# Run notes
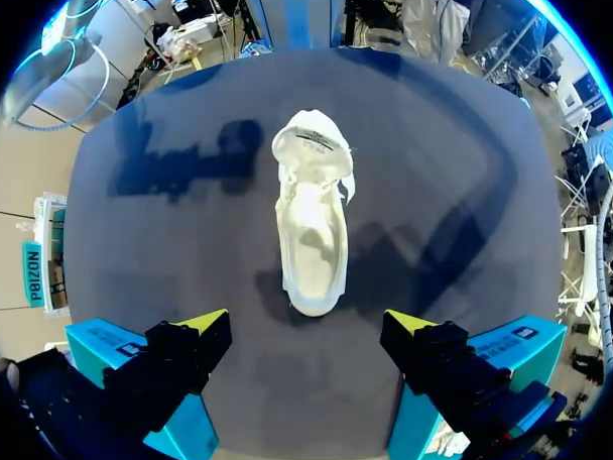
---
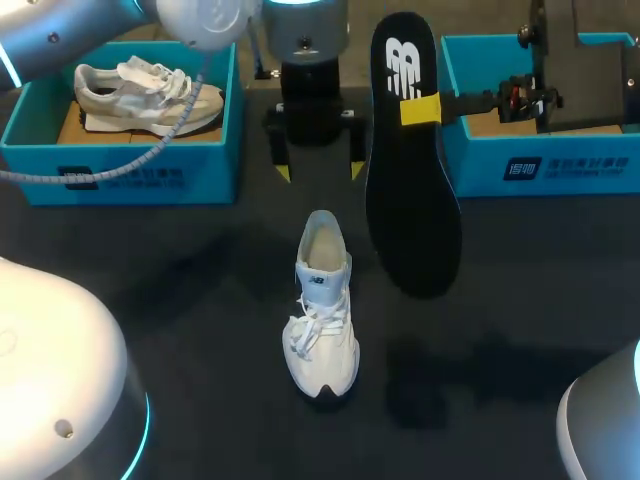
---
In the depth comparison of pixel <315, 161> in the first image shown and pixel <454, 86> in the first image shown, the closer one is pixel <315, 161> in the first image shown.
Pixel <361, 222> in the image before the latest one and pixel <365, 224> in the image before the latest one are 0.3 inches apart.
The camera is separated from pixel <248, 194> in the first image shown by 13.2 inches.
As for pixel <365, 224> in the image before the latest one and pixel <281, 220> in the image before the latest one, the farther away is pixel <365, 224> in the image before the latest one.
